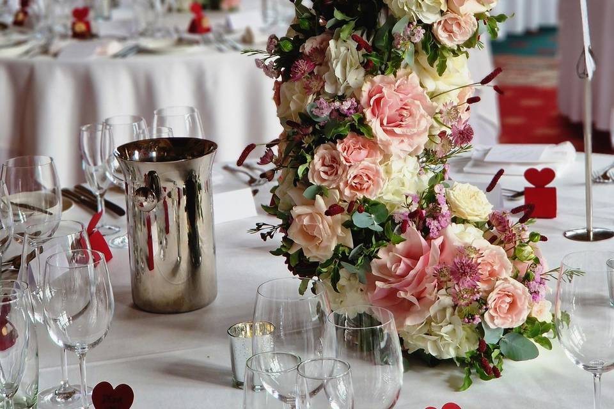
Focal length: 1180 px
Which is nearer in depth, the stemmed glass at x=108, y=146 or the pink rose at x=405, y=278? The pink rose.
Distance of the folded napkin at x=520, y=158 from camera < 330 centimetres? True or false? True.
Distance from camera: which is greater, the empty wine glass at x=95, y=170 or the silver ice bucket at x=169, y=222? The empty wine glass.
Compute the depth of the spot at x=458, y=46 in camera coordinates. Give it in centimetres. 131.0 centimetres.
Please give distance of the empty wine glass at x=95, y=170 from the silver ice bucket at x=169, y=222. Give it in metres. 0.335 metres.
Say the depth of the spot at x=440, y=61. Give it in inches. 51.3 inches.
